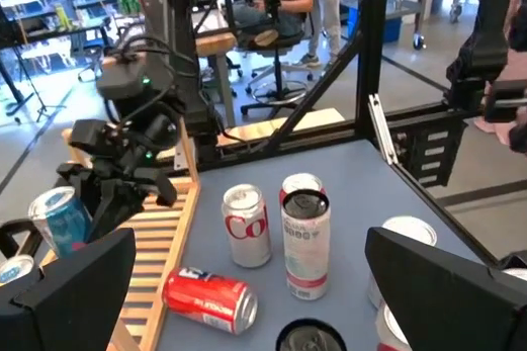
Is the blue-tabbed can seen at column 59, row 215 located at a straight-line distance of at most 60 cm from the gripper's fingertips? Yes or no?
yes
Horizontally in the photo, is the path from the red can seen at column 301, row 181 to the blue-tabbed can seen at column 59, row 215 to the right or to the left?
left
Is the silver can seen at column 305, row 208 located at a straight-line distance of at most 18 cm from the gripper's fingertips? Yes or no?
no
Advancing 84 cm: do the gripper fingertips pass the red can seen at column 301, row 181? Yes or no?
yes
